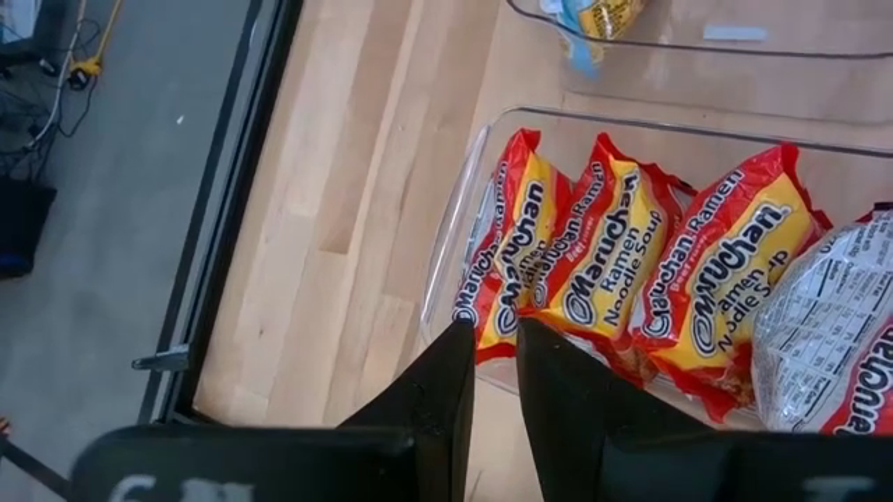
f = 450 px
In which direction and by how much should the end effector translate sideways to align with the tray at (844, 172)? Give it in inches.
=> 9.3 inches right or so.
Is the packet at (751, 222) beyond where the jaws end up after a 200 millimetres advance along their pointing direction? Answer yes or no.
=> No
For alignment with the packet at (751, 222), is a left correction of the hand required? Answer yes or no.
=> No
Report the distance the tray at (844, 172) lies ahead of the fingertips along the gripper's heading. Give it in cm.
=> Around 18.5 centimetres to go.
